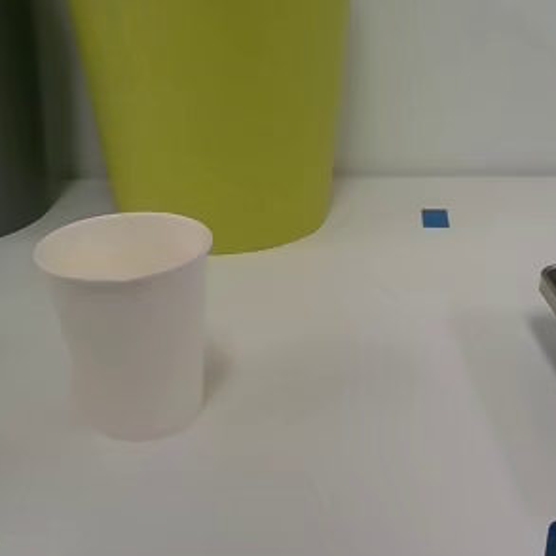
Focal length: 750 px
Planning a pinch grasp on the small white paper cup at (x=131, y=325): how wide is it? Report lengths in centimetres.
6.0
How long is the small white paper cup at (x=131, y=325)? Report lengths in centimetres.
10.0
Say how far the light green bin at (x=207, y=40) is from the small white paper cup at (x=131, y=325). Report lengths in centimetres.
22.0
